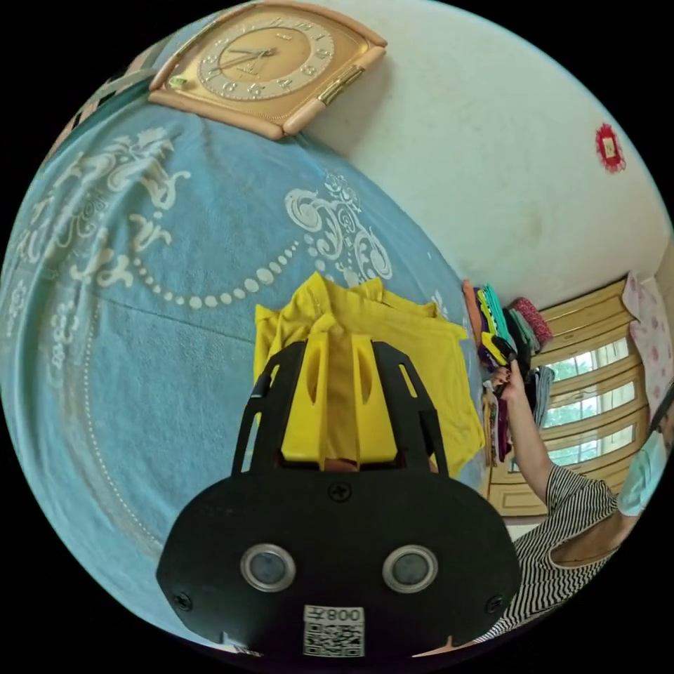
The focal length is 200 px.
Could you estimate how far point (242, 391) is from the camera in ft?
0.66

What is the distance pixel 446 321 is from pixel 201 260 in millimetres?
731

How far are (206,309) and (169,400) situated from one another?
0.11 m

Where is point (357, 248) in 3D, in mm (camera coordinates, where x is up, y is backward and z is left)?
(215, -420, -42)

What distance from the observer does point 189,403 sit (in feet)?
0.53

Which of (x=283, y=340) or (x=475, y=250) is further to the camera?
(x=475, y=250)

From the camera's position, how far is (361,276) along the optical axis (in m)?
0.41

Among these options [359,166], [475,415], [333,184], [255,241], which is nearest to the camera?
[255,241]

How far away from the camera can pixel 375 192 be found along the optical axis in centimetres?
58.7

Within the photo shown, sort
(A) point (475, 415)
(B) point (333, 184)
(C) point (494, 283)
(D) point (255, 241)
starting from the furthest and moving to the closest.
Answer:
(C) point (494, 283) → (A) point (475, 415) → (B) point (333, 184) → (D) point (255, 241)

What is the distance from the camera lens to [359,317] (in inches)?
13.30

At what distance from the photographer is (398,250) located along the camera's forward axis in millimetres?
562

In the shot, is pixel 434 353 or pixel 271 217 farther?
pixel 434 353

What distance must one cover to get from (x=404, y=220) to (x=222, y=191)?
2.262 feet

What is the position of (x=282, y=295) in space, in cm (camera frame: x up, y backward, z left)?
(6.5, -26.6, 7.9)

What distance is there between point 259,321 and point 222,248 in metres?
0.12

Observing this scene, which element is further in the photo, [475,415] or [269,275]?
[475,415]

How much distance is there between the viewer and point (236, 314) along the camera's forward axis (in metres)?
0.21

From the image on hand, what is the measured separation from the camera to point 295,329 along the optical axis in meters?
0.23

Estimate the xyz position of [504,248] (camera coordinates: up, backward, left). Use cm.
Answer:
(57.6, -86.5, -101.7)

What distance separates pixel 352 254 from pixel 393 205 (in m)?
0.47

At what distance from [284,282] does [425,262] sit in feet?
2.17

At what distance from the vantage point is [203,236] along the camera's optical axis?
200 mm
